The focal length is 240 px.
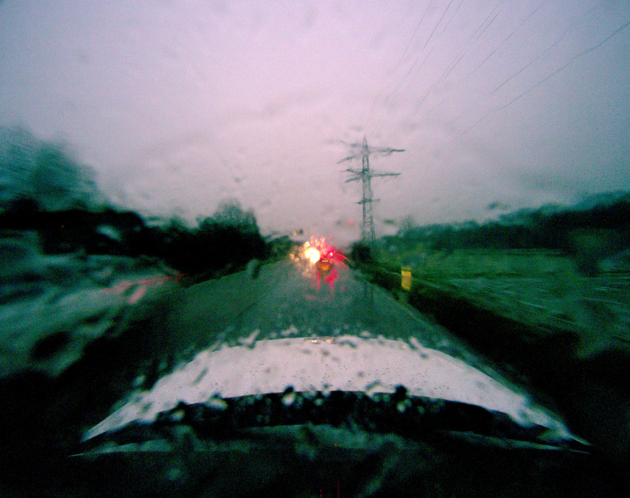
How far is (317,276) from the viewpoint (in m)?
19.7

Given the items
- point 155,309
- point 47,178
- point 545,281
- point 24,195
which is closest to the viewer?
point 155,309

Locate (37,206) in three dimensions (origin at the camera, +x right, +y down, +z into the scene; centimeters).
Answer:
(-1200, -171, 1003)

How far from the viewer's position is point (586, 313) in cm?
1196

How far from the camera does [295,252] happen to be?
58699mm

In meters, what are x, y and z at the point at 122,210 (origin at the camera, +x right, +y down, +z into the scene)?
(-13.17, -2.42, 15.77)

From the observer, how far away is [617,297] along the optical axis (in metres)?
15.1

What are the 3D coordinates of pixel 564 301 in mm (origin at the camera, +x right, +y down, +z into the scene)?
(15033, 3246, 14453)

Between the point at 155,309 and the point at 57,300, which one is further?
the point at 155,309

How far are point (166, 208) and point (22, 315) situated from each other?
17.8 m

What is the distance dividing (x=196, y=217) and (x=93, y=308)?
1139 inches

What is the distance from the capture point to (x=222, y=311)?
5956 mm

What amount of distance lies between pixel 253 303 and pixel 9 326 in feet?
16.9

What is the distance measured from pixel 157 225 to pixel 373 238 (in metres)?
21.9

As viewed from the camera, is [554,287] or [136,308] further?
[554,287]

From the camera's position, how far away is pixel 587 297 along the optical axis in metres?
15.3

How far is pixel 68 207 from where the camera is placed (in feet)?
32.4

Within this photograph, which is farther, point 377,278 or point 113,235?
point 113,235

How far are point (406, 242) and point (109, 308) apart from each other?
26.2ft

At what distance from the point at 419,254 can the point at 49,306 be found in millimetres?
8762

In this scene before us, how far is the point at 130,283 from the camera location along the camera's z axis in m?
3.61

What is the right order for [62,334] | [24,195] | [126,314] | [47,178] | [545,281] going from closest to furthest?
[62,334] < [126,314] < [47,178] < [24,195] < [545,281]

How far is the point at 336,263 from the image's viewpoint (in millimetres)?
19774
